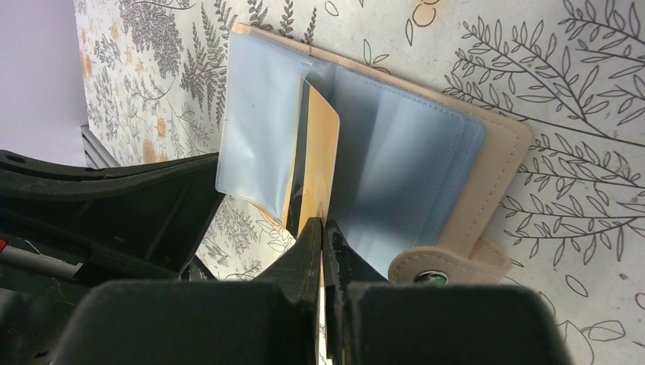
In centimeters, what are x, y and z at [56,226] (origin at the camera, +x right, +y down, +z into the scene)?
(-12.5, 1.9, 15.1)

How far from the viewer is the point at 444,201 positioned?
0.121 meters

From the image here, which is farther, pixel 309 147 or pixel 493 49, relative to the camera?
pixel 309 147

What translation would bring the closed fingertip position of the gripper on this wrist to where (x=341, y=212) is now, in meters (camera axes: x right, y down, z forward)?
(0.008, -0.006, 0.010)

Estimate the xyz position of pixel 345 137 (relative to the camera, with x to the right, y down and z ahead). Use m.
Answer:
(0.009, -0.022, 0.147)

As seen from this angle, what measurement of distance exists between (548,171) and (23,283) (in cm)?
20.9

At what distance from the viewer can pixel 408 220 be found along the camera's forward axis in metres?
0.132

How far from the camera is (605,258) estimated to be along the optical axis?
95mm

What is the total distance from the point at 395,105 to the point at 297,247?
0.067 metres

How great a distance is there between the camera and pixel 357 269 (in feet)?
0.288

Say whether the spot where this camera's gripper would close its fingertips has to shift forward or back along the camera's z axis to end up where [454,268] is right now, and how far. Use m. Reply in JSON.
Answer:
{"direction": "back", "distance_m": 0.057}

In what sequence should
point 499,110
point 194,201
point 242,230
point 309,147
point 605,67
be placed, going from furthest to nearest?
1. point 242,230
2. point 194,201
3. point 309,147
4. point 499,110
5. point 605,67

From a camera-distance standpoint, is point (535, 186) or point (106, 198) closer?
point (535, 186)

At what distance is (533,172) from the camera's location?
0.104 metres

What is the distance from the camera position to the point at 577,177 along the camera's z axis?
3.78 inches

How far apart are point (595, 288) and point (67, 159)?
0.714m

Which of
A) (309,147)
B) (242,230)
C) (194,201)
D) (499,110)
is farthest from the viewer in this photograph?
(242,230)

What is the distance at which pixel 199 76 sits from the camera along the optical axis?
23.9 centimetres

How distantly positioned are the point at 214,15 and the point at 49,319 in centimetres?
19.4

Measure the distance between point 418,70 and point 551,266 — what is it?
8.1 cm

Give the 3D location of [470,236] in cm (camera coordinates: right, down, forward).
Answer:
(5.2, 1.8, 11.9)

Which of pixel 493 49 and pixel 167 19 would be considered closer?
pixel 493 49

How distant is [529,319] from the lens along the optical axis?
3.1 centimetres

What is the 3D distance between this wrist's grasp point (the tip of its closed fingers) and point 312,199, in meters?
0.014

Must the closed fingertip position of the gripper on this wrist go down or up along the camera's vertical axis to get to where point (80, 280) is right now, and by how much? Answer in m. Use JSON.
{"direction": "down", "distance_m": 0.027}

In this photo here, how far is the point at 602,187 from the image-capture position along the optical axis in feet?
0.303

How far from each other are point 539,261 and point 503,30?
0.247 ft
